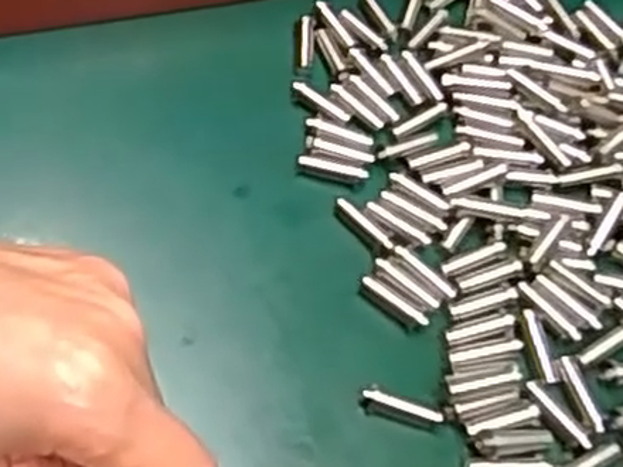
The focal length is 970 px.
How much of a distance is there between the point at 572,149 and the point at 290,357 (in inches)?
4.47

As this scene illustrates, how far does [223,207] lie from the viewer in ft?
0.98

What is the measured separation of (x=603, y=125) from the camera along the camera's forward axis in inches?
12.83

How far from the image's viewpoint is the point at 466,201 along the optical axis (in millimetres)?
303

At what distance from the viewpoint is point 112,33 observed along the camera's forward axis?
0.32 m

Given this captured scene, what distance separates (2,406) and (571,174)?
195 millimetres

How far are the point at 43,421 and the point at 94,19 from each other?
0.17m

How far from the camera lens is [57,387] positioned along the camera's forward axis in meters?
0.19

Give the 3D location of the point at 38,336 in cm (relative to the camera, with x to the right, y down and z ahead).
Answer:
(-5.7, 2.1, 19.9)

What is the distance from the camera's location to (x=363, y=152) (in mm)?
311

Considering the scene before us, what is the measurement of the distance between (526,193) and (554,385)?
6.0 cm

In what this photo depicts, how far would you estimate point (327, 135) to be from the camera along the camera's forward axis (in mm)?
311

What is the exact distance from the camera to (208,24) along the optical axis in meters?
0.33

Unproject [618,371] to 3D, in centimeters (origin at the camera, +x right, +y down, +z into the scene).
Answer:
(8.1, 3.6, 29.1)

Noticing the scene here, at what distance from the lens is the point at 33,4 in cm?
30.4

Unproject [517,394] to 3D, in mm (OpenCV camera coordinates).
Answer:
(53, 42, 282)
